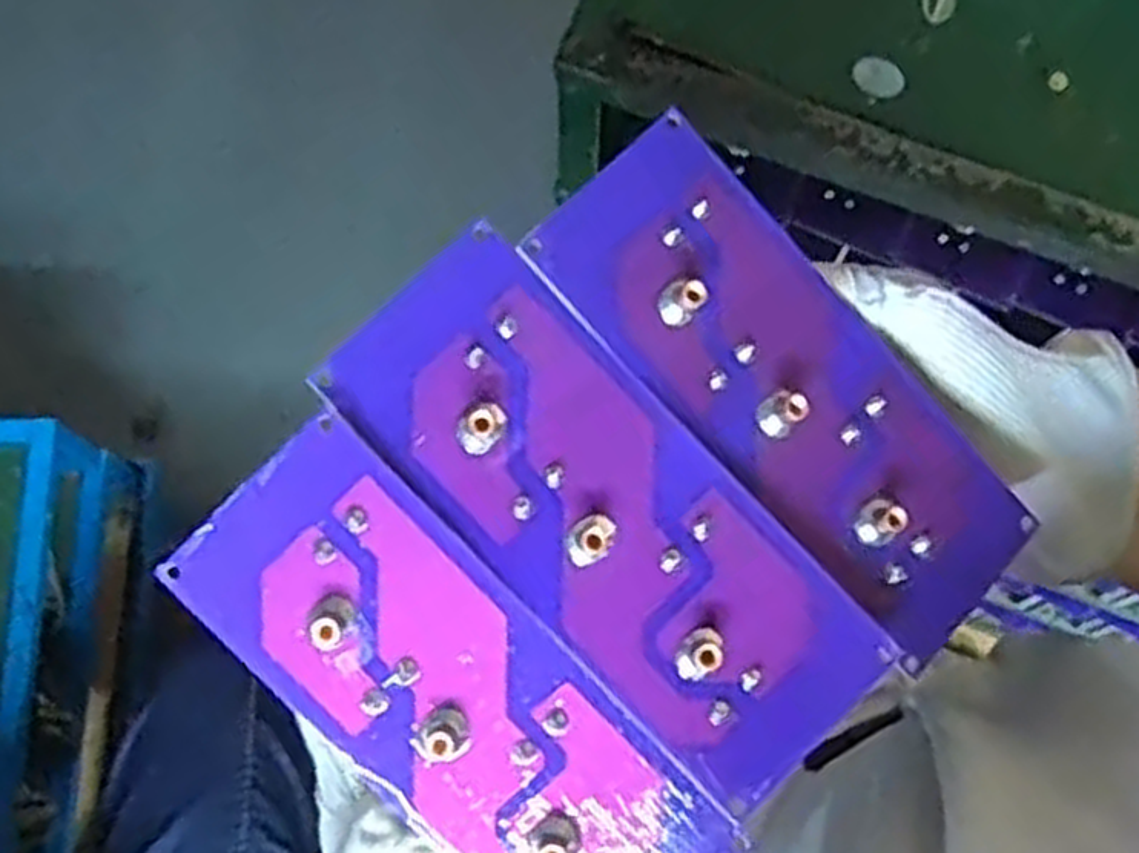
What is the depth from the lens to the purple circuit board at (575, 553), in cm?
26.4
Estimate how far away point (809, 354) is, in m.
0.278
